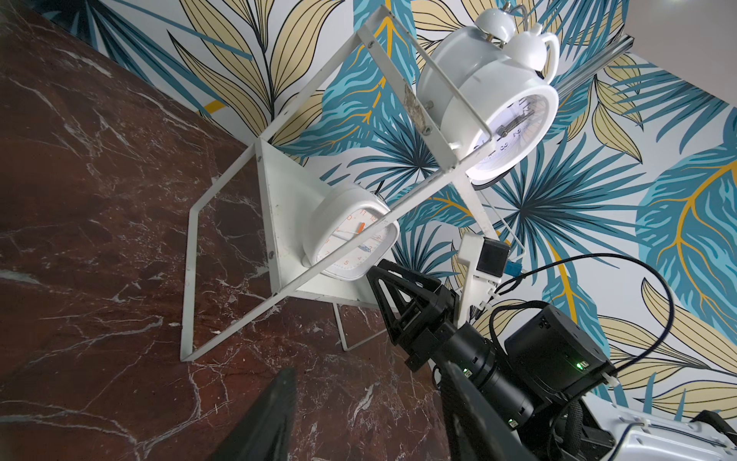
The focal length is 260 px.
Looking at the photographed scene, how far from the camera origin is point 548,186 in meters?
0.776

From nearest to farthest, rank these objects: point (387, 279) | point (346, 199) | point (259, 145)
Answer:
1. point (346, 199)
2. point (387, 279)
3. point (259, 145)

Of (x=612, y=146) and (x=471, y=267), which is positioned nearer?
(x=471, y=267)

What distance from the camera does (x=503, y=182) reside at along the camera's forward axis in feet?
2.805

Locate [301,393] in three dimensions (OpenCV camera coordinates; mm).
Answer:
(-98, 225, 379)

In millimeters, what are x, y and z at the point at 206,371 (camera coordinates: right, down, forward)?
(-184, 152, 294)

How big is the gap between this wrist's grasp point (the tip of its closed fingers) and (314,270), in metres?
0.125

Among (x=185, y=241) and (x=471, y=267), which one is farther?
(x=185, y=241)

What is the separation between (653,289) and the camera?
0.595 meters

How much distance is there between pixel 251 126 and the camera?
60.0 centimetres

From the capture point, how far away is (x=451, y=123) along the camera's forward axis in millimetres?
220

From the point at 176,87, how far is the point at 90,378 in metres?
0.480

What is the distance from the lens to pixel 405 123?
0.755m

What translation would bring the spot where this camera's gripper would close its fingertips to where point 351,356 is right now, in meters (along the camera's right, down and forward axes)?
(-0.033, 0.184, 0.413)

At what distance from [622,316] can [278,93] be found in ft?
3.059

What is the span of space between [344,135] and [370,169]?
16.7 cm

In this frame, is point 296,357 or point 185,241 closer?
point 185,241

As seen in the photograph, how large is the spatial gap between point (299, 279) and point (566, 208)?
2.678 ft

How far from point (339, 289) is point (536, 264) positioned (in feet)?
2.229

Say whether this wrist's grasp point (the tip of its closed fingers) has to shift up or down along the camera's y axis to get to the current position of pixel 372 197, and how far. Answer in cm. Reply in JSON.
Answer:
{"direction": "up", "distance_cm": 8.0}

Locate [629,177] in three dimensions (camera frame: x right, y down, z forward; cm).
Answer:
(68.5, -12.8, 67.5)

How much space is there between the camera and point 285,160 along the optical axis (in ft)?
1.152

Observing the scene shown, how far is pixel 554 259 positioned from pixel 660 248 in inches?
8.11

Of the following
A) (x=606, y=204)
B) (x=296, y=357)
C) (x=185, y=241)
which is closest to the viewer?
(x=185, y=241)

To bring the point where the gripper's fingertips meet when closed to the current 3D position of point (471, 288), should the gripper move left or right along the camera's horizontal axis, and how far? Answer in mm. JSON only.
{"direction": "right", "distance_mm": 107}

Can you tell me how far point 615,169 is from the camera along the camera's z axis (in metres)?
0.697

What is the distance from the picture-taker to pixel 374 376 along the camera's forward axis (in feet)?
1.754
